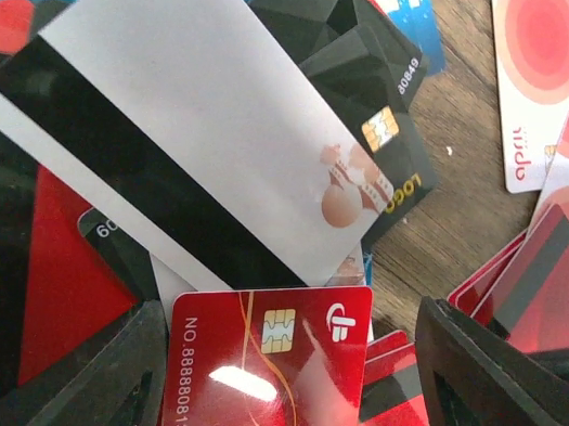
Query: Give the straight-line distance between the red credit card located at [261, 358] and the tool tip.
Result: 1.5 centimetres.
